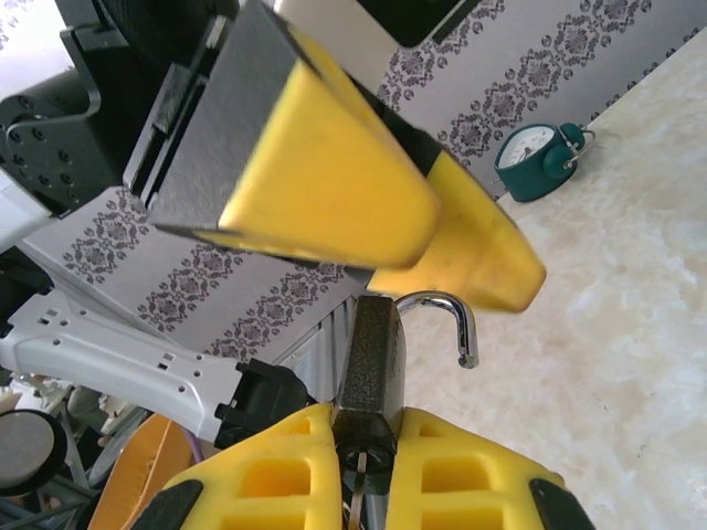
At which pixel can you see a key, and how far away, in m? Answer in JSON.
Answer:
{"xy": [359, 486], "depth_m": 0.077}

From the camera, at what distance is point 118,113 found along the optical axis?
202mm

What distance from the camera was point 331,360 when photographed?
634 millimetres

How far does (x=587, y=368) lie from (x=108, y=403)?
4.068ft

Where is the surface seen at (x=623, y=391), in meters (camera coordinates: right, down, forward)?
(0.189, 0.085, 0.301)

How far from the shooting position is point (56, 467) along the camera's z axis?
681mm

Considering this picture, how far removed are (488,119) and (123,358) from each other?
54.7 centimetres

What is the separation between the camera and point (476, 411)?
38.2cm

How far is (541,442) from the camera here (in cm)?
31.9

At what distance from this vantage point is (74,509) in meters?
2.68

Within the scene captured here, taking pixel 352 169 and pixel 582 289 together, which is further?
pixel 582 289

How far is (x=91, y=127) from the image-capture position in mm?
190

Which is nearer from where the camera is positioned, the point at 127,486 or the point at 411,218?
the point at 411,218

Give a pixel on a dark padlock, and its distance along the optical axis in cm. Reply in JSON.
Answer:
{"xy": [370, 352], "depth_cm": 8.3}

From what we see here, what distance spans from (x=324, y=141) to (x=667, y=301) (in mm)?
344

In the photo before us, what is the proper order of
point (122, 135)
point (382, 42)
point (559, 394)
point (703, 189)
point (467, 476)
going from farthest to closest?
point (703, 189) → point (559, 394) → point (122, 135) → point (382, 42) → point (467, 476)

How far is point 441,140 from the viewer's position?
24.78 inches

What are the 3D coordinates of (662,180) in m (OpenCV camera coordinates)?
(0.289, -0.083, 0.402)

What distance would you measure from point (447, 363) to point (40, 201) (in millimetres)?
370

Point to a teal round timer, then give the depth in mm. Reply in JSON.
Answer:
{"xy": [538, 160], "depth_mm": 492}
